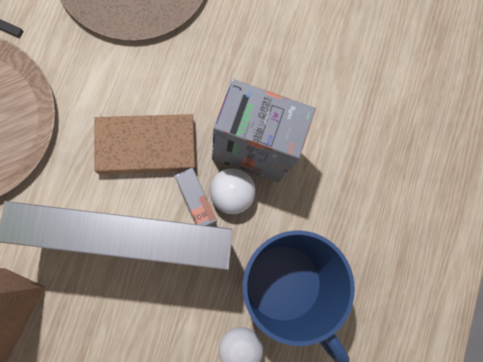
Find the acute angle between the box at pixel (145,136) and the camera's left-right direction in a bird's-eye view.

3 deg

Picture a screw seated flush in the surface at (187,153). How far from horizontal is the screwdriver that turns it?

90 deg

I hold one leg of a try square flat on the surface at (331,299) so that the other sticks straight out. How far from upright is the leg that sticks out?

85 deg

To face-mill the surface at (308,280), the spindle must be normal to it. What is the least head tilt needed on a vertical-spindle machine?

0 deg

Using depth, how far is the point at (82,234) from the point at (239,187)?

14 centimeters

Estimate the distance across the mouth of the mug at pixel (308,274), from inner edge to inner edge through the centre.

8 centimeters

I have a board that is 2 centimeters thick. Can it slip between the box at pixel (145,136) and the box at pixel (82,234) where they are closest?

Yes

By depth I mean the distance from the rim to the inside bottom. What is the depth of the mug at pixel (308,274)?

8 centimeters

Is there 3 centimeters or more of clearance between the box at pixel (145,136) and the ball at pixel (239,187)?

No

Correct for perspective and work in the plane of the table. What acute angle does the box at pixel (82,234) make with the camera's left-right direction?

7 deg

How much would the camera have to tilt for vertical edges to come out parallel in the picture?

79 deg

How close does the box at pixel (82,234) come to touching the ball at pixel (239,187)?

2 centimeters

